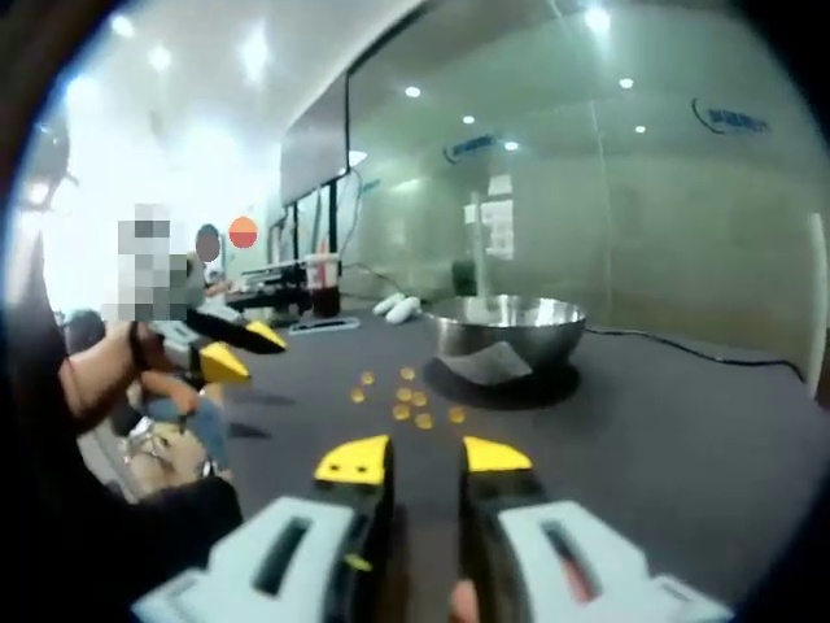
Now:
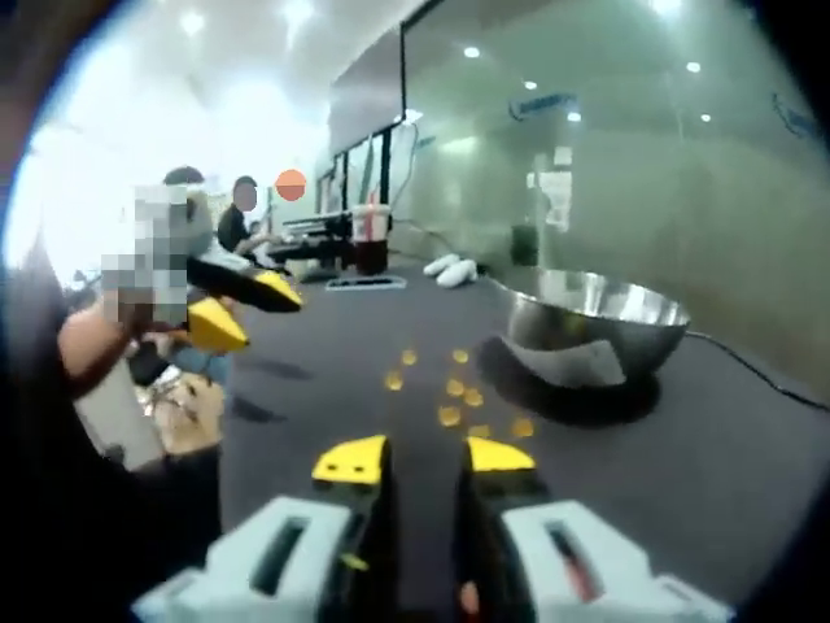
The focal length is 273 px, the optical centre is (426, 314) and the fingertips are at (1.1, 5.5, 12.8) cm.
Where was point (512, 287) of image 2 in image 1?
[439, 315]
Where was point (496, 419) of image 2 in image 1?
[437, 412]
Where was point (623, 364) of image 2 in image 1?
[528, 358]
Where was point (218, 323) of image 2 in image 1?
[223, 361]
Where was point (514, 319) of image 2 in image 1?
[442, 339]
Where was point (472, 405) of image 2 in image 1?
[419, 405]
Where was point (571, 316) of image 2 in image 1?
[485, 329]
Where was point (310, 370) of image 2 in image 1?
[289, 397]
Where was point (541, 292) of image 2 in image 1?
[464, 316]
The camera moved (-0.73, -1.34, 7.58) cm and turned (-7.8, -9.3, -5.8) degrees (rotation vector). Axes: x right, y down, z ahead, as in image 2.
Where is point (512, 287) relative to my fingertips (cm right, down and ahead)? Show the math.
In image 1: (439, 315)
Lens distortion: too large to triangulate
Estimated depth ≈ 27.6 cm
Right of the camera ≈ 9.1 cm
Down from the camera ≈ -2.8 cm
Offset = (right, down, depth) - fingertips = (9.1, -2.8, 27.6) - (1.1, 5.5, 12.8) = (8.0, -8.3, 14.8) cm
Would the fingertips close on that exact spot? no
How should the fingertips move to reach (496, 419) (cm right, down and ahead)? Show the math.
In image 1: (437, 412)
Lens distortion: small
With the camera's turn undone = (437, 412) rotated by (7.8, 9.3, 5.8) degrees = (473, 376)
Disparity in y = 376 - 419 = -43 px
Pixels from centre = 376 - 314 = 62 px
Depth = (focal length × move down - pixels from centre × move ahead) / disparity = (273 × (-1.34) - 62 × 7.58) / (-43) = (-365.82 - 469.96) / (-43) = -835.78 / (-43) = 19.4 cm
Right of the camera ≈ 5.4 cm
Down from the camera ≈ 8.1 cm
Offset = (right, down, depth) - fingertips = (5.4, 8.1, 19.4) - (1.1, 5.5, 12.8) = (4.3, 2.6, 6.6) cm
Would the fingertips close on that exact spot? no
